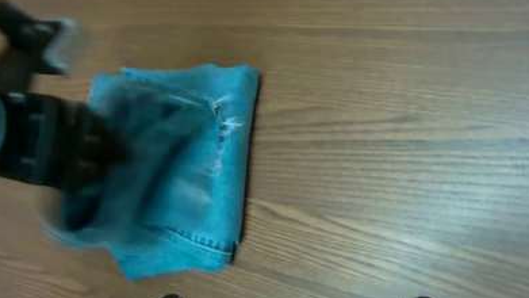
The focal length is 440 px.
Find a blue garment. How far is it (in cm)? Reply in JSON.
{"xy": [165, 221], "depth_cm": 52.6}
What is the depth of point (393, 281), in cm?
44.2
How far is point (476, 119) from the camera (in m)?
0.433
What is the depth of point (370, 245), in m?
0.456
